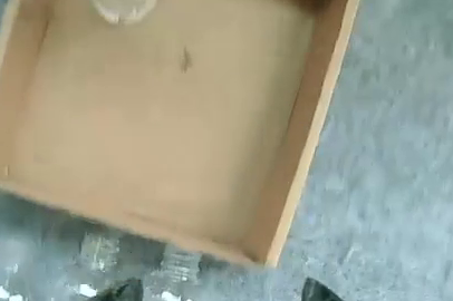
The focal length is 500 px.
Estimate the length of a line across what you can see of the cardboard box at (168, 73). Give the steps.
Real size ≈ 15.3 cm
Opposite edges: (2, 24), (322, 120)
Size in the image = sqrt((322 - 2)^2 + (120 - 24)^2) = 334 px
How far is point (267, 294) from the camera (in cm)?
27.5
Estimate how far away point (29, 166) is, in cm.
26.9
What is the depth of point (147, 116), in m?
0.271
